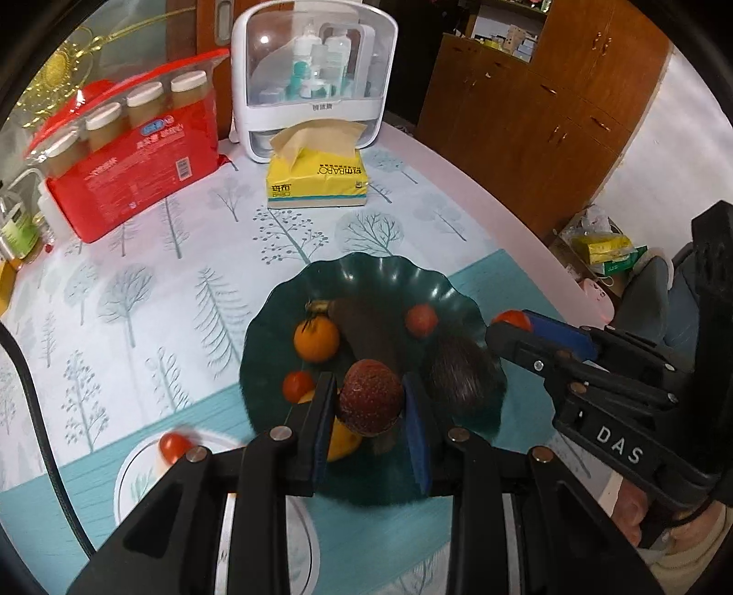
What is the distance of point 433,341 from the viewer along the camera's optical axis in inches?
10.40

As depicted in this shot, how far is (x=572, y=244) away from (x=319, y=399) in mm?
1567

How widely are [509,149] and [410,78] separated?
1131 mm

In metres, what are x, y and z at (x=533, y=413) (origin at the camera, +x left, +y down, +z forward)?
(-0.183, 0.113, 0.251)

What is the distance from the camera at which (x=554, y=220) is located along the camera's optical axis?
1320mm

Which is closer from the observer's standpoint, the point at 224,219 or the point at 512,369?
the point at 512,369

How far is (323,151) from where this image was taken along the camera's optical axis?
0.324m

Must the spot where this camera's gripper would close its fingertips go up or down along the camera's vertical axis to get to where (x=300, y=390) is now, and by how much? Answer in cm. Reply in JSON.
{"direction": "down", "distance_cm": 2.7}

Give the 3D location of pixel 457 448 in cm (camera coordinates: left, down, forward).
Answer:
(-2.6, 3.9, 7.0)

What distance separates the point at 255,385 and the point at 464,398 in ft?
0.545

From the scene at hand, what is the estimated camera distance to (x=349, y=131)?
31.4 cm

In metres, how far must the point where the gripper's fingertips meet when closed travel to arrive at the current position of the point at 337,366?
0.119

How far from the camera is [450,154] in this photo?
1.732 metres

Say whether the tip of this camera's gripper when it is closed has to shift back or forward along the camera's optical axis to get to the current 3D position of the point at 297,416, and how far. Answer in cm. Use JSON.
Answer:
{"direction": "back", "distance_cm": 4.1}

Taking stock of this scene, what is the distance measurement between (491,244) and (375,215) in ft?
0.576

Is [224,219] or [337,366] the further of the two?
[224,219]

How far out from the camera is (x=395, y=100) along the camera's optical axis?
2071 millimetres

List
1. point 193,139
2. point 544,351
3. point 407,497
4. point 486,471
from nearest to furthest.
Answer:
point 486,471
point 544,351
point 407,497
point 193,139

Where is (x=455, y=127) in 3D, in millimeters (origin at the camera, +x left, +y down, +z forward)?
(-626, -1255, 1573)

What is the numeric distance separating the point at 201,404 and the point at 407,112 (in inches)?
105.20

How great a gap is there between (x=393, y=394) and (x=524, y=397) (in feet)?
0.769

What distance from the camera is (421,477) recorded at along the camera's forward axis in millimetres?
70

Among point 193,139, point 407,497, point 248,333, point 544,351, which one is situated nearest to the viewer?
point 544,351

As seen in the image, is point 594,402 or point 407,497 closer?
point 594,402

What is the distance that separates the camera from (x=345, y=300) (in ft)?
0.835

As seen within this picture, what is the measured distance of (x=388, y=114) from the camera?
231.5 cm

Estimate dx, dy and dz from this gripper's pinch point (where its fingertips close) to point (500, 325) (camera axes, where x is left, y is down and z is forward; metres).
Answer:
(-0.071, -0.027, 0.005)
